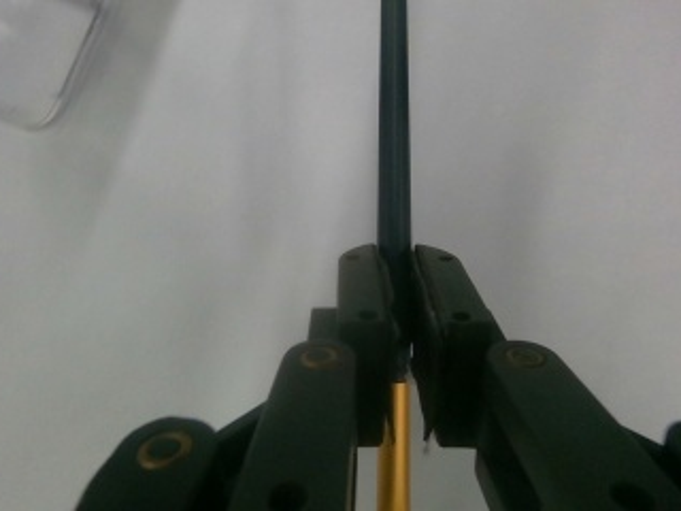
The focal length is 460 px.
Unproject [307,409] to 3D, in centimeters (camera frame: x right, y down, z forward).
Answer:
(-0.4, 2.0, 5.8)

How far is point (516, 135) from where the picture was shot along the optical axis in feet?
0.513

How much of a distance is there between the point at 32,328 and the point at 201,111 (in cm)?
8.2

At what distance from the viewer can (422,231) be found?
152mm

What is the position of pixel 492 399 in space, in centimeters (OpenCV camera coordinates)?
(2.1, 2.0, 6.4)

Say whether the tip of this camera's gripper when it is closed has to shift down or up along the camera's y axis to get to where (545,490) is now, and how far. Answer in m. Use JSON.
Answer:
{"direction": "down", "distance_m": 0.019}

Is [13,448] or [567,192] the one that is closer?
[13,448]

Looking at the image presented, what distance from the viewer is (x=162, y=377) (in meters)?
0.141

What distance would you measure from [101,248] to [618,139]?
0.581ft

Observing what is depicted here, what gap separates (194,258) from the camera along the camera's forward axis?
14.4 centimetres

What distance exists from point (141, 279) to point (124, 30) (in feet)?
0.254

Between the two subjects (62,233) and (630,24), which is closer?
(62,233)

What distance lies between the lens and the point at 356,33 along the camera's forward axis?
15.1 centimetres

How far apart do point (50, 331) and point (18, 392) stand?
2.0 cm

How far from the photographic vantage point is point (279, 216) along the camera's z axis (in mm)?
147

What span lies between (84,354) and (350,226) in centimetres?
9.0

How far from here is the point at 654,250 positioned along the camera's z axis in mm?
162

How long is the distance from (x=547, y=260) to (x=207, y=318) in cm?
11.5

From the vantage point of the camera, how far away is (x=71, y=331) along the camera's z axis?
5.47 inches

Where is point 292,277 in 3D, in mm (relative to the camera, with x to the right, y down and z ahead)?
(-15, 7, 147)

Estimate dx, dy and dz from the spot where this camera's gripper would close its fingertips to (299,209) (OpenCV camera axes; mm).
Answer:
(-26, -21, 35)

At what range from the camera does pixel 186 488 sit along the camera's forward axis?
0.050 metres

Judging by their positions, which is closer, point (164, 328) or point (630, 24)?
point (164, 328)

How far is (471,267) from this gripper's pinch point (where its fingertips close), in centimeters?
5.2

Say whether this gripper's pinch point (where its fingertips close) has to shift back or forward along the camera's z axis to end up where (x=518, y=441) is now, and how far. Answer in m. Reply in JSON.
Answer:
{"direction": "back", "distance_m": 0.056}
